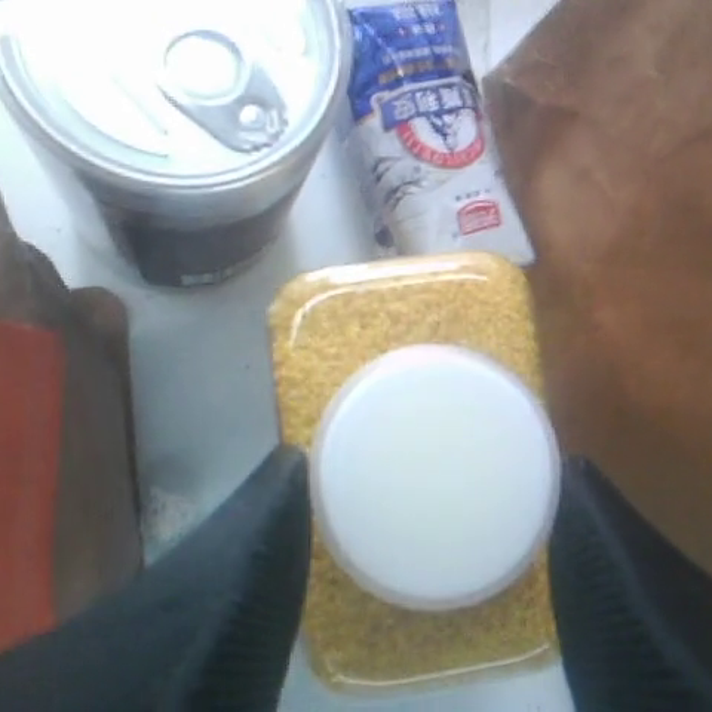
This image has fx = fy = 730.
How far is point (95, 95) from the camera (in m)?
0.15
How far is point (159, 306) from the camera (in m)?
0.27
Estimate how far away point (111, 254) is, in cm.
26.1
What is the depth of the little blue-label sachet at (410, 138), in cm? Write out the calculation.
True size ≈ 4.9 cm
Opposite edges: (354, 154), (486, 119)
Size in pixels = √((486 − 354)² + (154 − 119)²) = 137 px
Distance from the camera = focal length × true size ÷ size in pixels = 730 × 4.9 ÷ 137 = 26.1 cm
